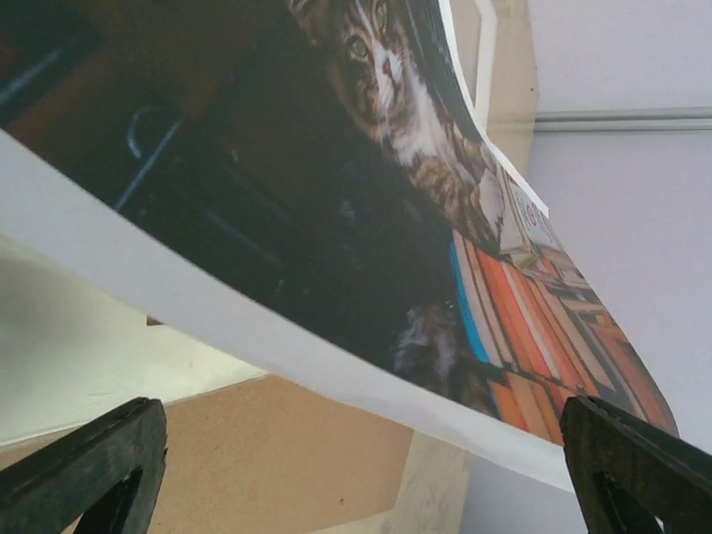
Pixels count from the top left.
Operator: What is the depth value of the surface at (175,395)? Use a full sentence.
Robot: The range from the camera to the surface at (175,395) is 139 millimeters.
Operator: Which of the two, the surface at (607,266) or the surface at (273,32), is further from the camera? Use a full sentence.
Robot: Depth comparison of the surface at (607,266) and the surface at (273,32): the farther is the surface at (607,266).
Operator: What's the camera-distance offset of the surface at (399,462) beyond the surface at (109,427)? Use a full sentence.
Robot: Subtracting the depth of the surface at (109,427) from that of the surface at (399,462) gives 270 millimeters.
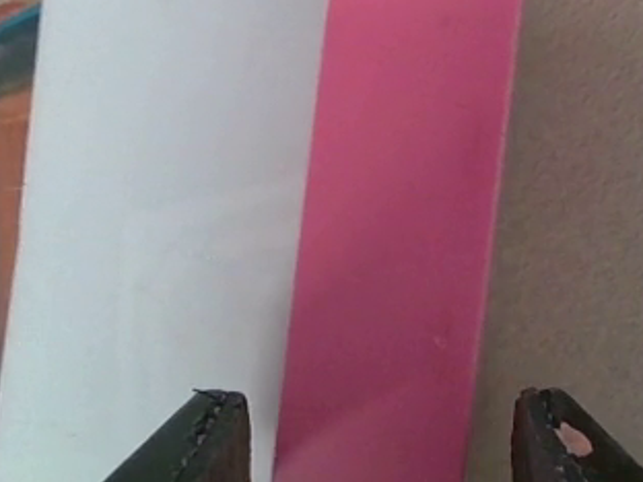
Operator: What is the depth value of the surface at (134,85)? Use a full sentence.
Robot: The range from the camera to the surface at (134,85) is 109 millimeters.
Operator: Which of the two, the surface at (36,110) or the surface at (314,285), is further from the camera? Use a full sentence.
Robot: Depth comparison of the surface at (36,110) and the surface at (314,285): the farther is the surface at (36,110).
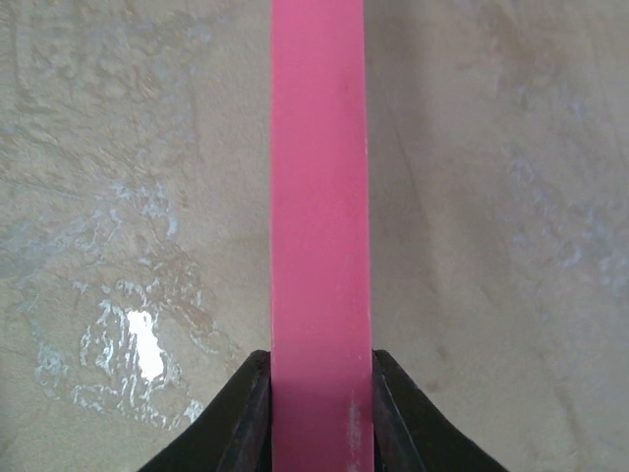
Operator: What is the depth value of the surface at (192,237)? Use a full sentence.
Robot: The range from the camera to the surface at (192,237) is 150 millimeters.
